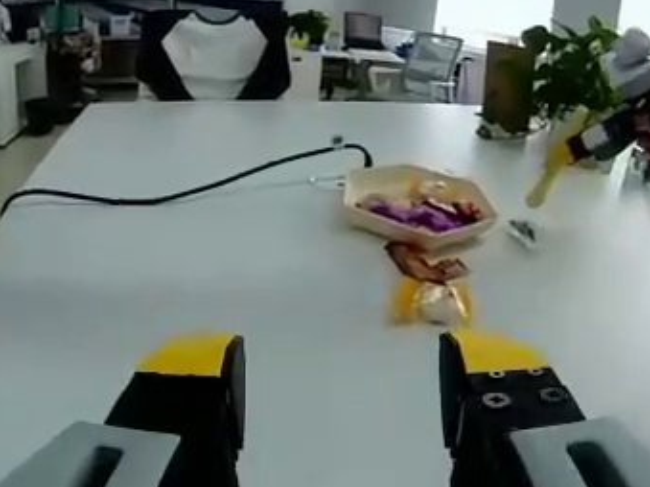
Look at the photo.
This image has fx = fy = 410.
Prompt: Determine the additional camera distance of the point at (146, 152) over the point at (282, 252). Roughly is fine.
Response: 209 millimetres.

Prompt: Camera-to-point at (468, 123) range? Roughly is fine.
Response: 1078 millimetres.

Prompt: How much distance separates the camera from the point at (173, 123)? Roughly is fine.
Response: 812 millimetres.

